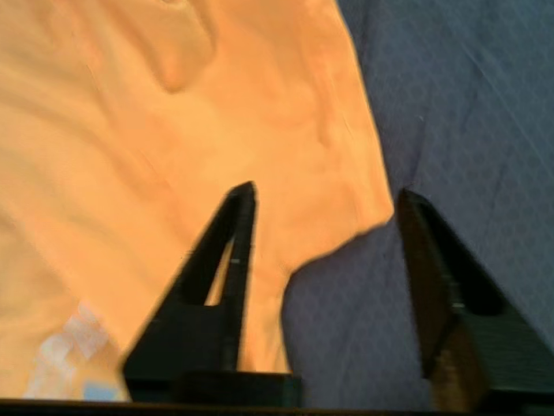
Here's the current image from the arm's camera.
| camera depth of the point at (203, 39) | 175 millimeters |
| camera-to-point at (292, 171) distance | 178 millimeters |
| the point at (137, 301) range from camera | 198 millimeters |
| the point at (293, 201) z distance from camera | 180 millimeters |
